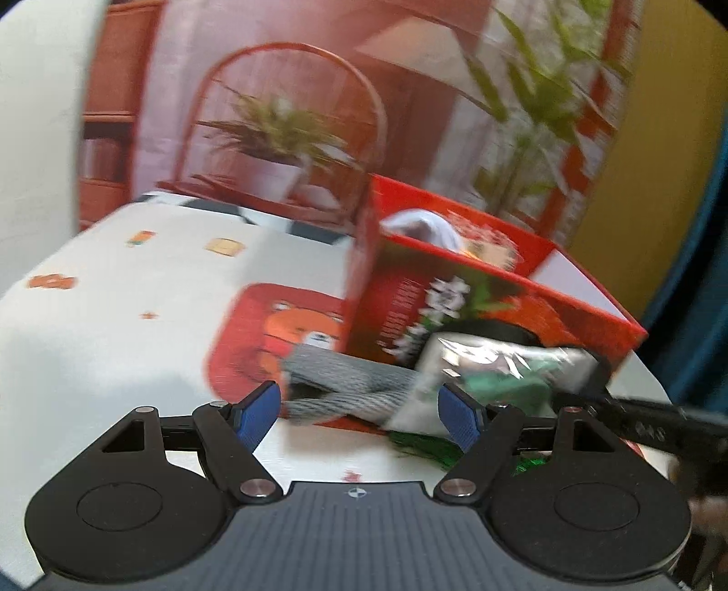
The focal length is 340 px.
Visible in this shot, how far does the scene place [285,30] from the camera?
1.526 feet

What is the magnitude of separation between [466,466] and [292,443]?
164 mm

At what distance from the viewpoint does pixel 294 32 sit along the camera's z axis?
18.46 inches

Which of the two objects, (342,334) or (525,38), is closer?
(342,334)

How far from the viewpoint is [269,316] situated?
308 mm

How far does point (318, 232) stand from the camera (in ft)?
1.704

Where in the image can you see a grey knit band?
(345,390)

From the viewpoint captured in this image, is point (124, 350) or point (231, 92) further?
point (231, 92)

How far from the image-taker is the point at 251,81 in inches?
20.43

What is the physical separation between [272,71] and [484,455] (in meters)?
0.671

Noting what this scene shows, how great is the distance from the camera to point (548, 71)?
48.3cm

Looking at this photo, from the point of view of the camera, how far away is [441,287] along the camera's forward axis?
0.231 metres

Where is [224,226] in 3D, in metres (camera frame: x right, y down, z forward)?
(-0.186, -0.107, 0.443)

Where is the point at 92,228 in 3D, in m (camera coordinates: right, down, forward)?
(-0.345, -0.095, 0.333)

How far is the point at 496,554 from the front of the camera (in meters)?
0.039

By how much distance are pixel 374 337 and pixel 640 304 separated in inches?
31.01

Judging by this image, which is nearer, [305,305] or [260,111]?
[305,305]

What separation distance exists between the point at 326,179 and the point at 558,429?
63.5cm
